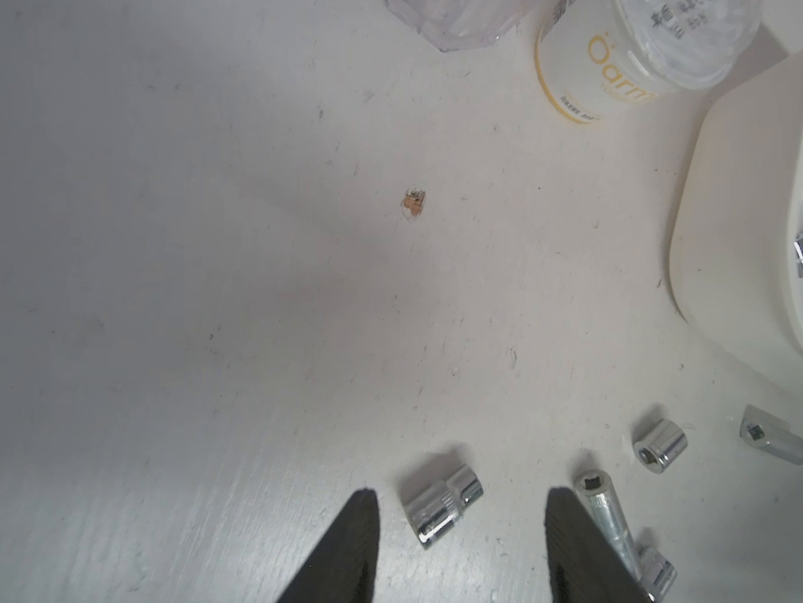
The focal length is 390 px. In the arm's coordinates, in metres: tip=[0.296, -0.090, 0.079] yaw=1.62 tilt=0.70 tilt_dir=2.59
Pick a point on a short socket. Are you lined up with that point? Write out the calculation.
Short socket: pixel (441, 504)
Spot straight below the gripper: (362, 421)
Error right in the picture ≈ 0.034 m
Error up in the picture ≈ -0.035 m
Picture right, in the arm's axes = (cos(yaw), sin(yaw)) = (cos(1.62), sin(1.62)) = (-0.049, 0.999)
Picture up, in the arm's axes = (-sin(yaw), cos(yaw)) = (-0.999, -0.049)
Move = error right * picture right + error up * picture up = 0.034 * (-0.049, 0.999) + (-0.035) * (-0.999, -0.049) = (0.033, 0.036) m
Target = tip + move = (0.296, -0.090) + (0.033, 0.036) = (0.329, -0.054) m
Distance to move = sqrt(0.033^2 + 0.036^2) = 0.049 m
Lined up (within 0.02 m)? 0.049 >= 0.02, so no
